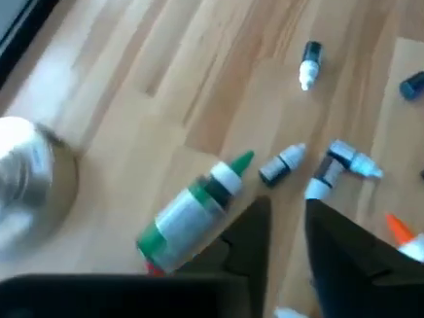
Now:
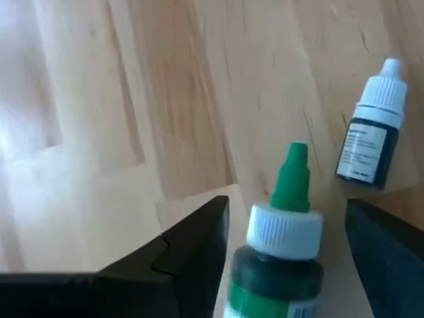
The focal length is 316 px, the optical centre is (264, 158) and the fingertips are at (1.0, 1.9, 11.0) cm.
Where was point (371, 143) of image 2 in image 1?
[277, 167]
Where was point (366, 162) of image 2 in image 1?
[272, 172]
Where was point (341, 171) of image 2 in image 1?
[261, 170]
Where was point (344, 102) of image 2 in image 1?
[280, 149]
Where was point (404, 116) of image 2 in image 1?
[295, 165]
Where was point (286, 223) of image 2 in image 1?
[229, 173]
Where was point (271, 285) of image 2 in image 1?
[211, 189]
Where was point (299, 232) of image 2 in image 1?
[232, 179]
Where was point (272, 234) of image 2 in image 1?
[222, 174]
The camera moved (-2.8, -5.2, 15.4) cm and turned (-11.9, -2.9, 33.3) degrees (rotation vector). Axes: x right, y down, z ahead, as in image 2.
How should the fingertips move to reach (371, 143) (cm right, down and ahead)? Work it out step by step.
In image 1: (277, 167)
Lens distortion: small
With the camera's turn undone = (277, 167) rotated by (11.9, 2.9, -33.3) degrees = (277, 91)
Shift in x = 277 - 371 = -94 px
Pixels from centre = 277 - 264 = 13 px
Depth = (focal length * move right - pixels from centre * move ahead) / shift = (316 * (-2.8) - 13 * 15.4) / (-94) = (-884.8 - 200.2) / (-94) = -1085 / (-94) = 11.5 cm
Right of the camera = (x - centre x) * depth / focal length = (371 - 264) * 11.5 / 316 = 3.9 cm
Down from the camera = (y - centre y) * depth / focal length = (143 - 158) * 11.5 / 316 = -0.5 cm
From the fingertips = (right, down, depth) - fingertips = (3.9, -0.5, 11.5) - (1.0, 1.9, 11.0) = (2.9, -2.4, 0.5) cm
Is that point where the fingertips would close? no
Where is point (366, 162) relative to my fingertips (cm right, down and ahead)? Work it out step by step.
In image 1: (272, 172)
Lens distortion: small
With the camera's turn undone = (272, 172) rotated by (11.9, 2.9, -33.3) degrees = (275, 98)
Shift in x = 275 - 366 = -91 px
Pixels from centre = 275 - 264 = 11 px
Depth = (focal length * move right - pixels from centre * move ahead) / shift = (316 * (-2.8) - 11 * 15.4) / (-91) = (-884.8 - 169.4) / (-91) = -1054.2 / (-91) = 11.6 cm
Right of the camera = (x - centre x) * depth / focal length = (366 - 264) * 11.6 / 316 = 3.7 cm
Down from the camera = (y - centre y) * depth / focal length = (162 - 158) * 11.6 / 316 = 0.1 cm
From the fingertips = (right, down, depth) - fingertips = (3.7, 0.1, 11.6) - (1.0, 1.9, 11.0) = (2.7, -1.8, 0.6) cm
Is that point where the fingertips would close? maybe
